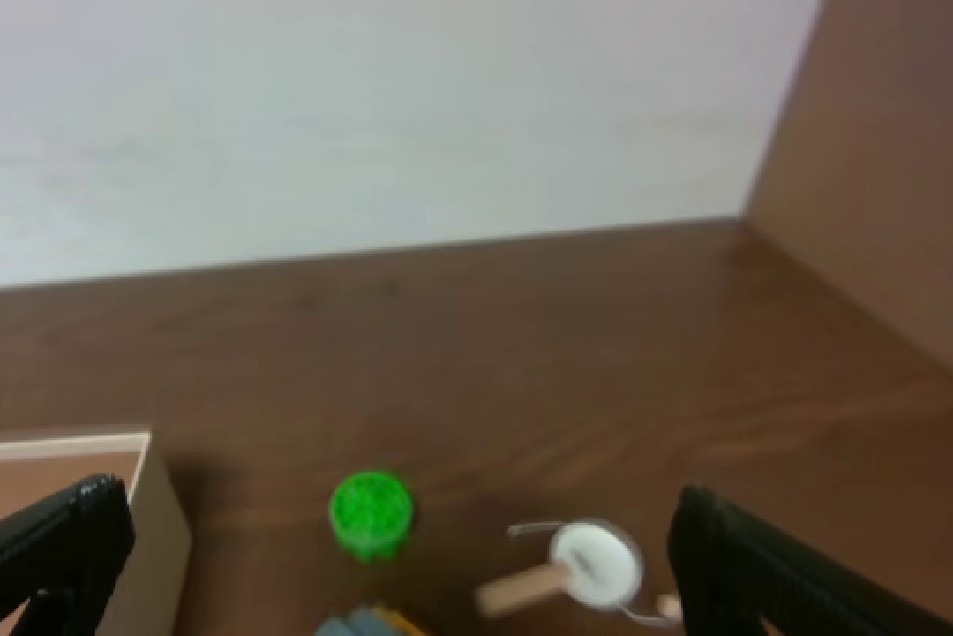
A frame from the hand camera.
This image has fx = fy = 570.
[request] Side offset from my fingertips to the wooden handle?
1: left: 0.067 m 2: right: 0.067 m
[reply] 2: right: 0.067 m
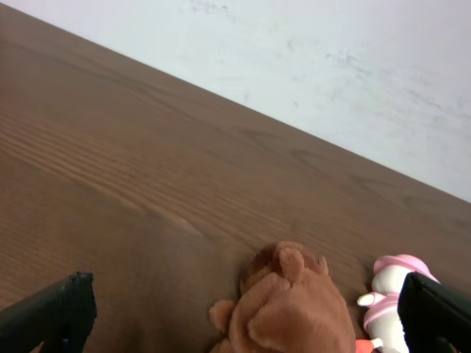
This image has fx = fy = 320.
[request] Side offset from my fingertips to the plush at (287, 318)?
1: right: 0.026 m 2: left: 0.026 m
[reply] 1: right: 0.026 m
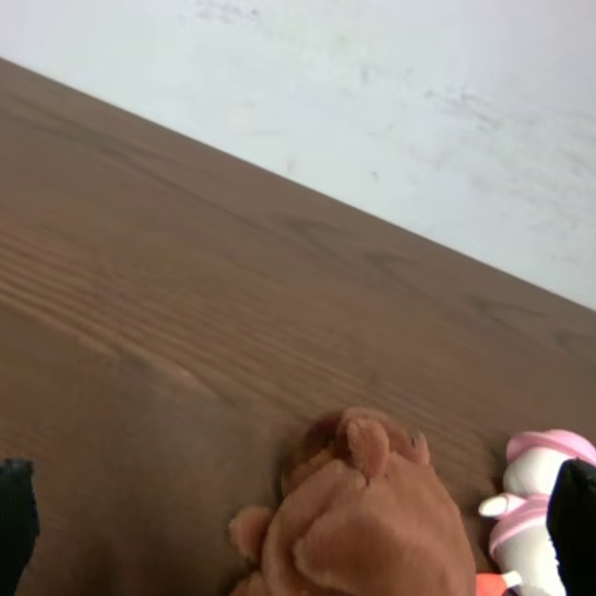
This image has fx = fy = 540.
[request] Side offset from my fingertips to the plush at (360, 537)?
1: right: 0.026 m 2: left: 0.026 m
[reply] 1: right: 0.026 m
